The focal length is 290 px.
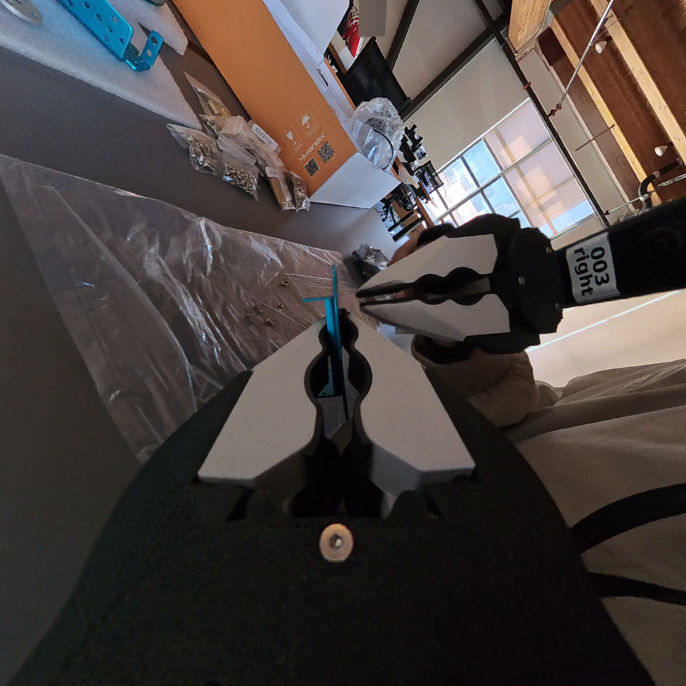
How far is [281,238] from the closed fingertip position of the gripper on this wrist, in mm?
172

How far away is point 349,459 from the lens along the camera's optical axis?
0.677ft

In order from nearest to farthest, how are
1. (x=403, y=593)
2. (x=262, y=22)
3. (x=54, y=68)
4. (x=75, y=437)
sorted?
(x=403, y=593), (x=75, y=437), (x=54, y=68), (x=262, y=22)

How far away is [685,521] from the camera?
174mm

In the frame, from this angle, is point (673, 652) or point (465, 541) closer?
point (465, 541)

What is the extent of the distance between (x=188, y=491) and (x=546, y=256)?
0.241 meters

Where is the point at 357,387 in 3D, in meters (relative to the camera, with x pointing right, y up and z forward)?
(0.006, -0.017, 0.109)

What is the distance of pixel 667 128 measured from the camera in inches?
128.14

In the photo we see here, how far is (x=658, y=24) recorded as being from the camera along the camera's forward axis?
2.977 m

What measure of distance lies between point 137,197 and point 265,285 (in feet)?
0.318

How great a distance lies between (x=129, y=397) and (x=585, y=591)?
0.152 metres

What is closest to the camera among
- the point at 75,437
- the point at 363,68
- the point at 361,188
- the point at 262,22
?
the point at 75,437

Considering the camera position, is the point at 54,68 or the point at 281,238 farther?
the point at 281,238

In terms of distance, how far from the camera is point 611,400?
0.263 meters

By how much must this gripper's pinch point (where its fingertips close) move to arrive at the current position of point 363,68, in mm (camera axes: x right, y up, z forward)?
(129, 1704, 1650)

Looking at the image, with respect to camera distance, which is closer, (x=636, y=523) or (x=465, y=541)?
(x=465, y=541)

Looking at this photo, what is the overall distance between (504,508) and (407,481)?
20 mm

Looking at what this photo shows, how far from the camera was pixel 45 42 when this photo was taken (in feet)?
0.553

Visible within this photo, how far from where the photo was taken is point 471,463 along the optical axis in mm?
67

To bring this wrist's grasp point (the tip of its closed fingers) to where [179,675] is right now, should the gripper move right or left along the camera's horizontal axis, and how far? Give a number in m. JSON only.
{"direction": "left", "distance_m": 0.021}

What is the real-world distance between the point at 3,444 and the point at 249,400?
8.2 centimetres

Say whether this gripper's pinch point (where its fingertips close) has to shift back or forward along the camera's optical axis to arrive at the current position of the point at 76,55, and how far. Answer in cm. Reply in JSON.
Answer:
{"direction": "forward", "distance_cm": 2.9}

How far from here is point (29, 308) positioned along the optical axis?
0.364 feet

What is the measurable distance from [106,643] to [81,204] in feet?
0.531

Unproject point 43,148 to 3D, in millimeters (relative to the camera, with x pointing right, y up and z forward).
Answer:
(-149, 97, 143)

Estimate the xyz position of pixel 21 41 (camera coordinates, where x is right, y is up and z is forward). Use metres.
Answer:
(-0.174, 0.163, 0.156)

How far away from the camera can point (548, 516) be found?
0.058m
